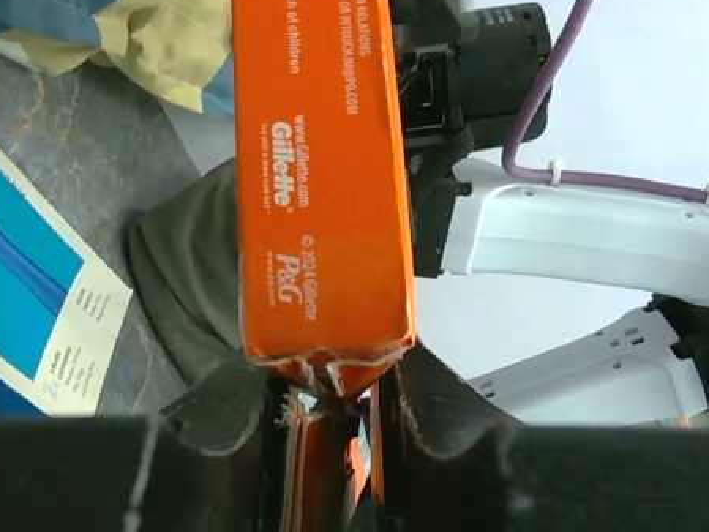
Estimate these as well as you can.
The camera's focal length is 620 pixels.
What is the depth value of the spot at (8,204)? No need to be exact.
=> 32 centimeters from the camera.
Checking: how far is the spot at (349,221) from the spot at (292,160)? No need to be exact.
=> I'd say 1 centimeter.
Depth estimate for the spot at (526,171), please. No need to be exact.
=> I'd estimate 35 centimeters.
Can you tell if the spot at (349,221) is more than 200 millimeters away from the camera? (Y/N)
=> N
